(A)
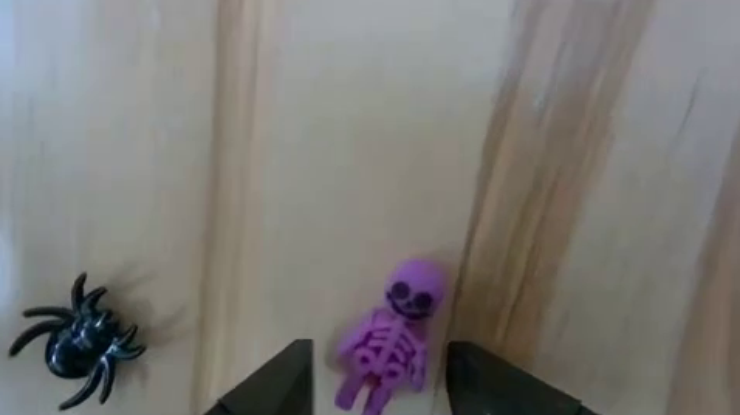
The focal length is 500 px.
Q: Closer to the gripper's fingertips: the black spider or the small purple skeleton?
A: the small purple skeleton
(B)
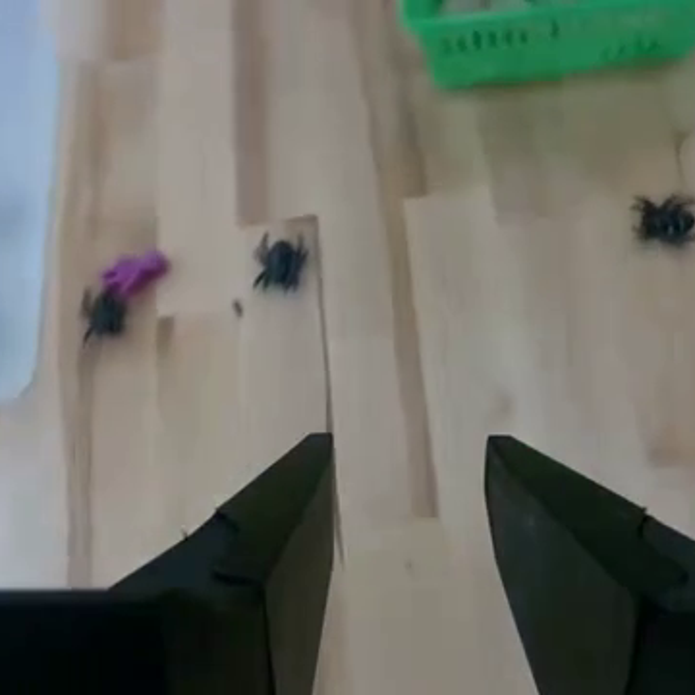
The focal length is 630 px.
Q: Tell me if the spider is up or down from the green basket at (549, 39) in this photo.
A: down
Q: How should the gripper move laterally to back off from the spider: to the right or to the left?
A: left
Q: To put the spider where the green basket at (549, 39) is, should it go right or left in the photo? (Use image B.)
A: left
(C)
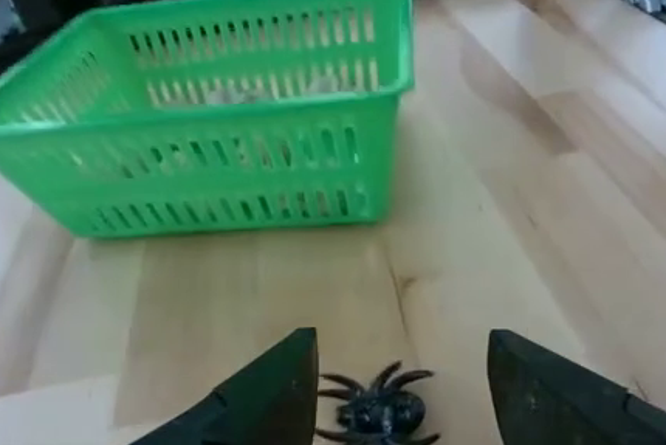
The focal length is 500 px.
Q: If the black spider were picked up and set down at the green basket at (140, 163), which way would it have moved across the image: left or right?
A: left
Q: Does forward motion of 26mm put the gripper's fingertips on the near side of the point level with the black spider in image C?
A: no
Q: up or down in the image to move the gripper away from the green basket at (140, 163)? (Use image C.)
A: down
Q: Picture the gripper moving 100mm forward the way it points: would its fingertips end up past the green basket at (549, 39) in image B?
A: no
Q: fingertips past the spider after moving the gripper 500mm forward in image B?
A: yes
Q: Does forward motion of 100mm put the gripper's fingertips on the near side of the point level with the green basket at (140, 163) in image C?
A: no
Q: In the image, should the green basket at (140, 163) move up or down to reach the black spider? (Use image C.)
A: down
